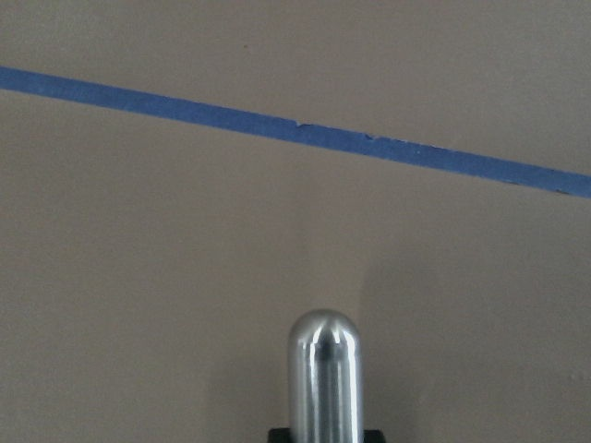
depth reading for the point at (361, 103):
0.189 m
the point at (54, 33) range from camera:
0.190 m
estimated depth of the point at (568, 176):
0.188 m
proximity winner the point at (323, 428) vs the point at (283, 394):
the point at (323, 428)
camera-to-point at (452, 395) distance:
0.180 m
